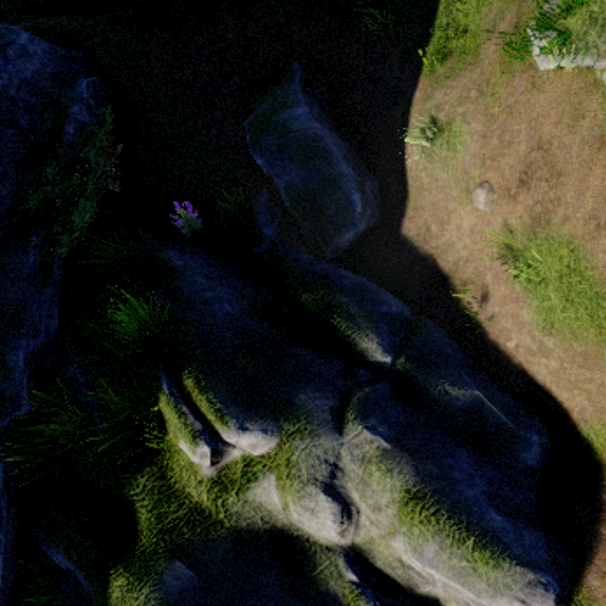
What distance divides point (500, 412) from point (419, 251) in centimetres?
246

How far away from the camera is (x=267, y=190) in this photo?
8.61 m

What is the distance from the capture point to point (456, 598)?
6.23m

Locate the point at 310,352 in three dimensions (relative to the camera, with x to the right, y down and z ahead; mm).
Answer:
(61, 541, 6834)

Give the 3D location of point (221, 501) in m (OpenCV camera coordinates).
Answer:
(-0.88, 2.00, 6.07)

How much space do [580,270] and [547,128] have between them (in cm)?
148

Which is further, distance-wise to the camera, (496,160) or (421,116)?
(421,116)

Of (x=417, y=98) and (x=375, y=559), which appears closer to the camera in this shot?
(x=375, y=559)

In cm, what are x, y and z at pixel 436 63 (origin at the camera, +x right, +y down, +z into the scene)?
(183, -334, 757)

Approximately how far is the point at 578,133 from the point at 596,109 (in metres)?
0.29

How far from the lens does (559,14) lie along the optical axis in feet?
17.2

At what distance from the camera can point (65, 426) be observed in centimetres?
634

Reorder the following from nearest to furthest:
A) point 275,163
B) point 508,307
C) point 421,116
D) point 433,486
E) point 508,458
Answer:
point 433,486 < point 508,458 < point 508,307 < point 421,116 < point 275,163

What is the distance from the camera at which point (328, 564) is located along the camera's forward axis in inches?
241

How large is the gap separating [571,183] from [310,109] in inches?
160

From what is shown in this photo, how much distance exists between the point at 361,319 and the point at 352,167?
2.40m

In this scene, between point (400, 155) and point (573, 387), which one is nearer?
point (573, 387)

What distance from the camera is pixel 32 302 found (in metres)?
7.17

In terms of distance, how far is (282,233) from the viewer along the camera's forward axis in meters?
8.12

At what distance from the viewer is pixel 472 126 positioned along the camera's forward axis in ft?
22.3

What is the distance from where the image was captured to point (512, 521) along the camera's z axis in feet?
19.4

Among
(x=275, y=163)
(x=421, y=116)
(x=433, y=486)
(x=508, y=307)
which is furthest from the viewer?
(x=275, y=163)

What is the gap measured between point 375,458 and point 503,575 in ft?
4.69
